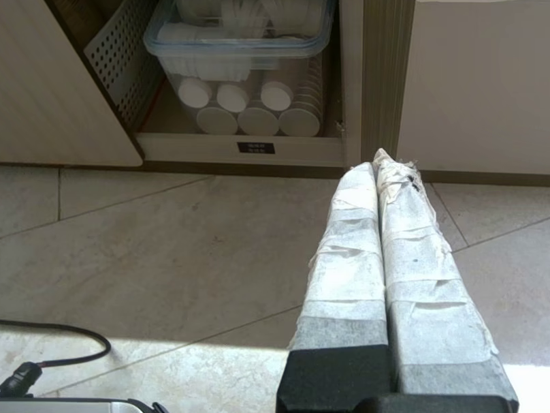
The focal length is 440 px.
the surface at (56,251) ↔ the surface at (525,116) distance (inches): 35.5
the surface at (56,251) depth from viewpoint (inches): 36.0
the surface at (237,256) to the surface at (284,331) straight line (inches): 6.9
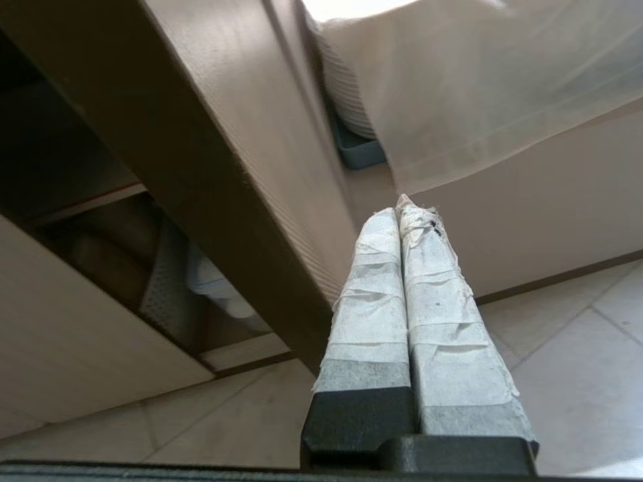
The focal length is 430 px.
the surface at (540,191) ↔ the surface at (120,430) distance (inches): 41.3
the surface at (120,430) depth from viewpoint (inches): 41.1
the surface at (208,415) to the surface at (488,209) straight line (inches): 29.8
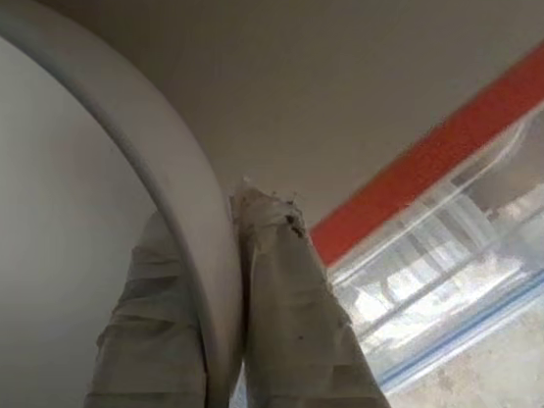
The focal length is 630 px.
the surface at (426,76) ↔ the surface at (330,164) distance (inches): 1.1
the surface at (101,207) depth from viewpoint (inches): 5.9
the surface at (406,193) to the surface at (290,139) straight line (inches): 1.2
